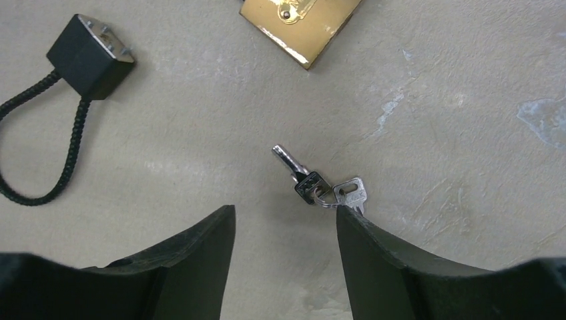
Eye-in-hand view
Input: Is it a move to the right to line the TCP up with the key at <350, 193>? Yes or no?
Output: Yes
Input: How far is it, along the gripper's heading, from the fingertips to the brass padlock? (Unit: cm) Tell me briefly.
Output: 6.0 cm.
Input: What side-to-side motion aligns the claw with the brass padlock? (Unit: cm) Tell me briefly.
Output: 0.8 cm right or so.
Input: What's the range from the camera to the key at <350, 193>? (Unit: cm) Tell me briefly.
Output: 17.0 cm, roughly.
